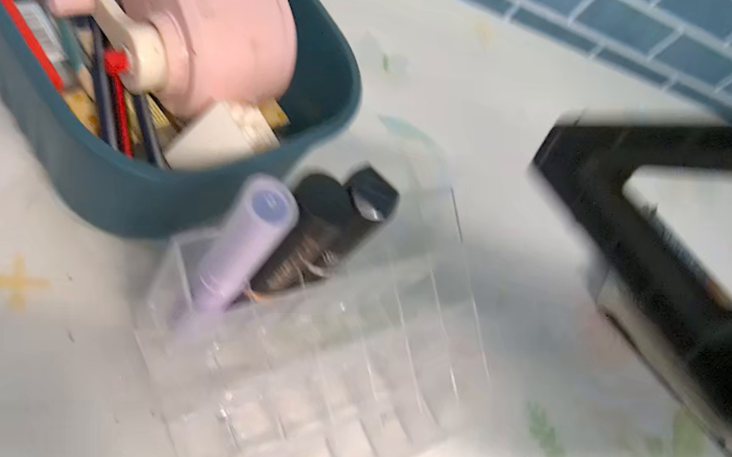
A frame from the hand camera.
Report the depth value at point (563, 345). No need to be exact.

Roughly 39 centimeters

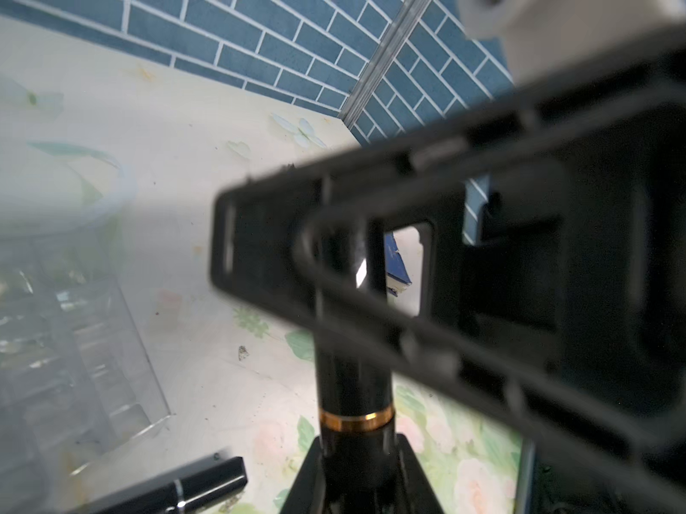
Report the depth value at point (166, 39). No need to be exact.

Roughly 43 centimeters

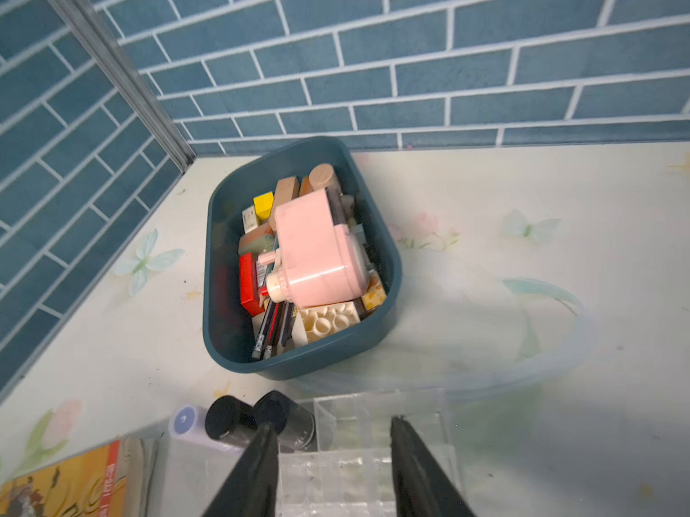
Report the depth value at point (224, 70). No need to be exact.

Roughly 42 centimeters

